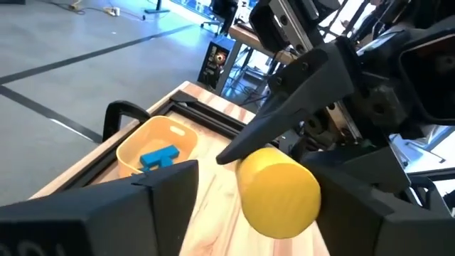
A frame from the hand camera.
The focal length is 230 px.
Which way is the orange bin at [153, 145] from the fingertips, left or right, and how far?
Left 16.7 cm
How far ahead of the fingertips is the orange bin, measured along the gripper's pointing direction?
About 33.5 cm
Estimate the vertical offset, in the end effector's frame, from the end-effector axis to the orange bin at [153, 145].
Down 13.4 cm
